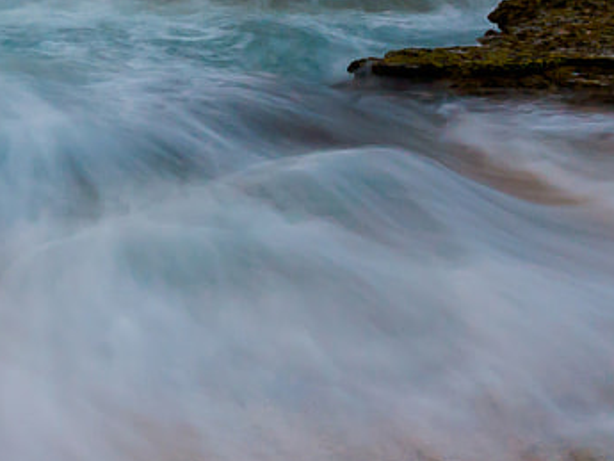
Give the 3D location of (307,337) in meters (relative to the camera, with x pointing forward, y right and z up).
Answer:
(3.54, -0.03, -0.34)

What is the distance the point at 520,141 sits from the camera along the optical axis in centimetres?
598

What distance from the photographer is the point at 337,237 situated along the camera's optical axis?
4455 mm

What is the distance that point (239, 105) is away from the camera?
7.01 m

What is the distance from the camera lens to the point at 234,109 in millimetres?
6928

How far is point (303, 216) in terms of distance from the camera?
4.66 meters

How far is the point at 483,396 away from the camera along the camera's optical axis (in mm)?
3173

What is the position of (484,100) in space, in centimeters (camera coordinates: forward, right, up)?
(664, 99, 79)

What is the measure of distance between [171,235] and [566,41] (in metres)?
4.10

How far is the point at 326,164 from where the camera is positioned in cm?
519

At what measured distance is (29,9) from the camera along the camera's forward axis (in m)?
11.1

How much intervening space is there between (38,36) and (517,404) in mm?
7623

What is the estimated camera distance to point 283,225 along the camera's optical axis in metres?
4.54

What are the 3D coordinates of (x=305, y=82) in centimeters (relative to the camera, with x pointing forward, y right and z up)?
(783, -7, 107)
